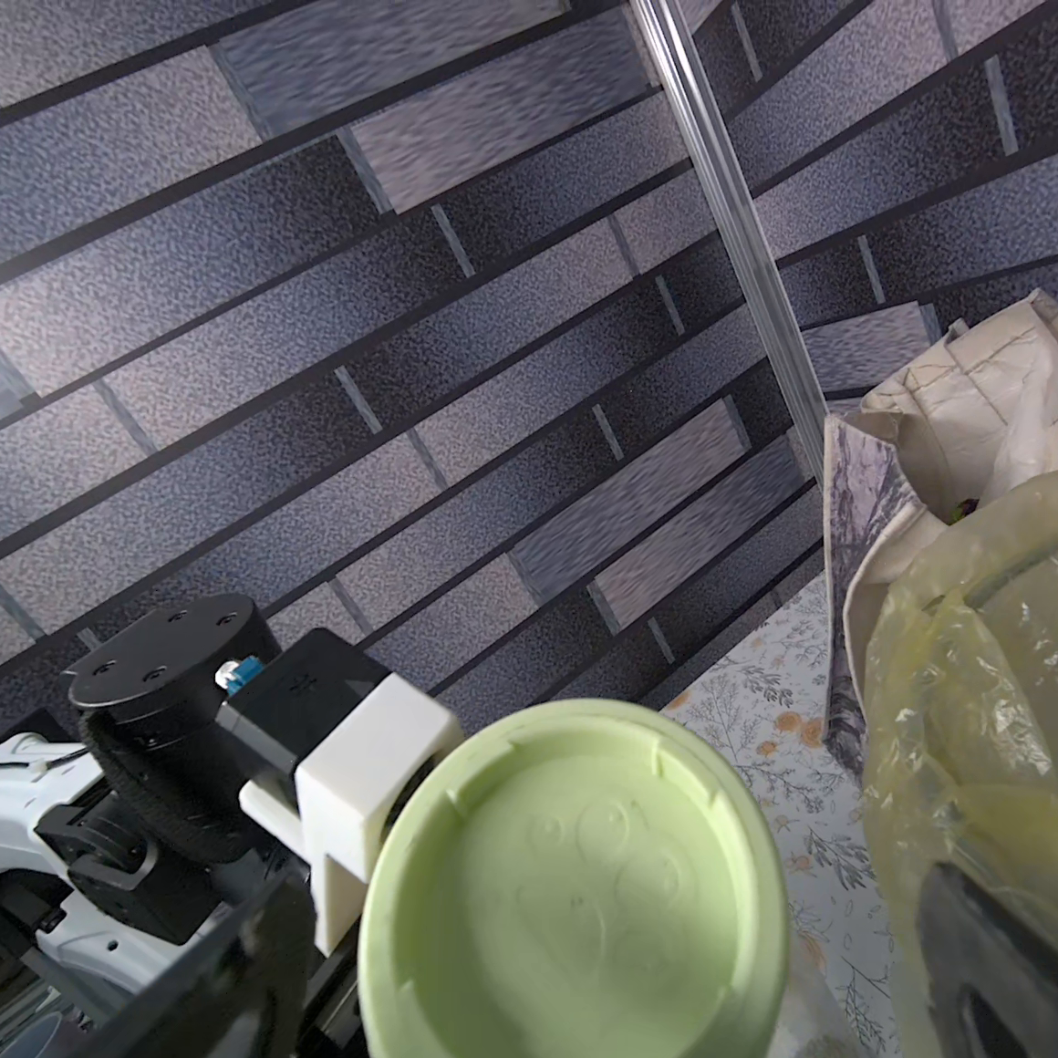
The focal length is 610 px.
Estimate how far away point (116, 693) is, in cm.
19.0
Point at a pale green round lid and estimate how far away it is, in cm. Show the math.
Position in the image: (572, 951)
Endpoints: (367, 897), (784, 897)
Size in the image = 784 − 367 = 417 px
True size ≈ 7.4 cm
Depth = focal length × true size ÷ size in the image = 610 × 7.4 ÷ 417 = 10.8 cm
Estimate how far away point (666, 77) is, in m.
0.727
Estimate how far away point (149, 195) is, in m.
0.551
